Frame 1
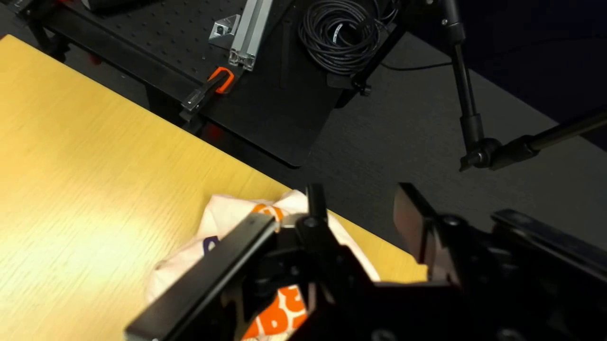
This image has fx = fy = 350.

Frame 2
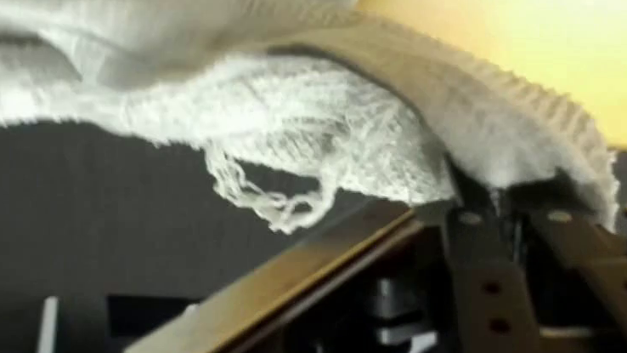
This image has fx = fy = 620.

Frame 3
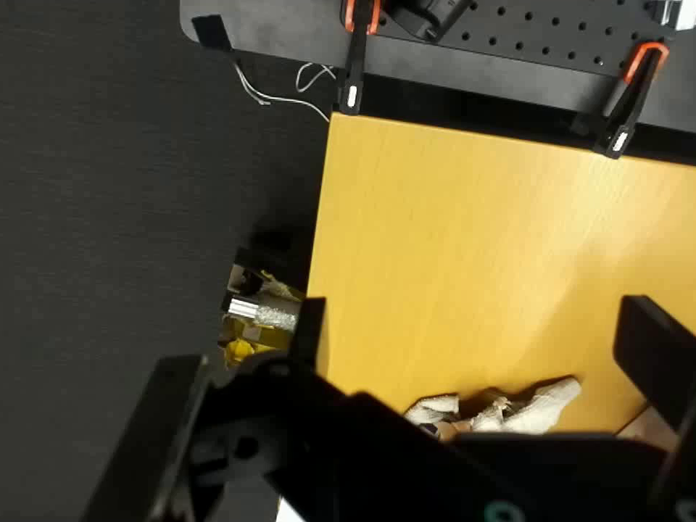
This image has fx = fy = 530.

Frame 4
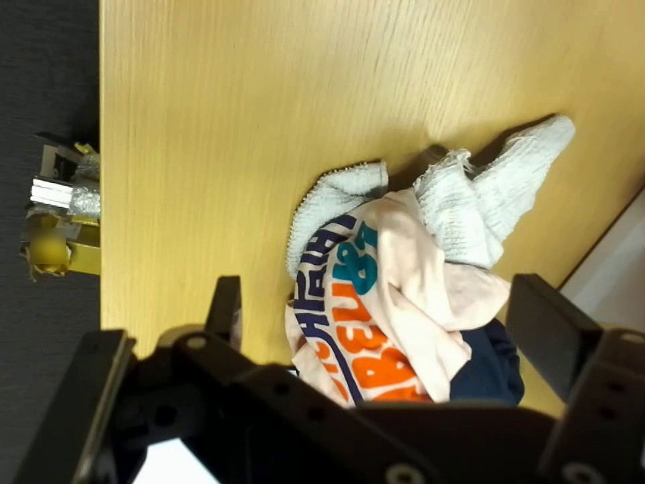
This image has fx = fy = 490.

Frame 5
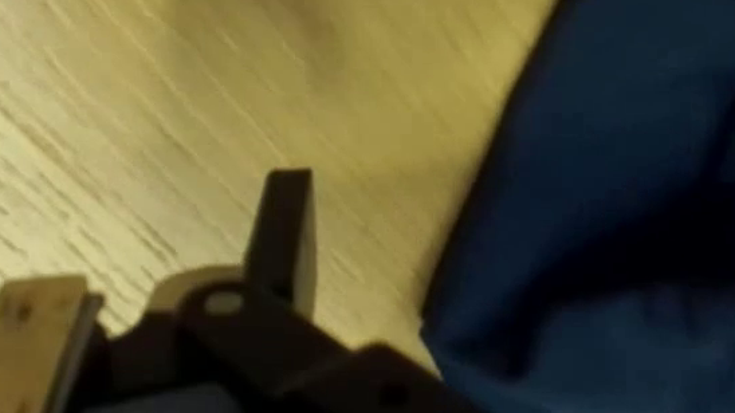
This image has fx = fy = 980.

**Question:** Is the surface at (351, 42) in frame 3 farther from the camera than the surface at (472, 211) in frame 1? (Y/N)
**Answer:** N.

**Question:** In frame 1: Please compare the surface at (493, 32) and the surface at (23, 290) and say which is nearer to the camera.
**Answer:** surface at (23, 290)

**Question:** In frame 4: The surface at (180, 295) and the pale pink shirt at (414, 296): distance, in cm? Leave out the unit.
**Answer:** 21.0

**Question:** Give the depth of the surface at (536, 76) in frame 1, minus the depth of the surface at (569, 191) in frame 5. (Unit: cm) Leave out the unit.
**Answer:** 141.0

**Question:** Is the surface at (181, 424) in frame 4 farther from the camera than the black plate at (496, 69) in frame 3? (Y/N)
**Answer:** N.

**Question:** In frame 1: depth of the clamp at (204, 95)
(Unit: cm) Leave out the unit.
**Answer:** 50.8

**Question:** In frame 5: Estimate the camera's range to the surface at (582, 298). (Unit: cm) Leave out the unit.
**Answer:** 21.1

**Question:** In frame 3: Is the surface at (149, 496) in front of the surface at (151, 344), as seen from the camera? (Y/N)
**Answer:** Y.

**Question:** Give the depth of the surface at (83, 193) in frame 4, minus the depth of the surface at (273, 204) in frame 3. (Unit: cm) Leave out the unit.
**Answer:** -63.4

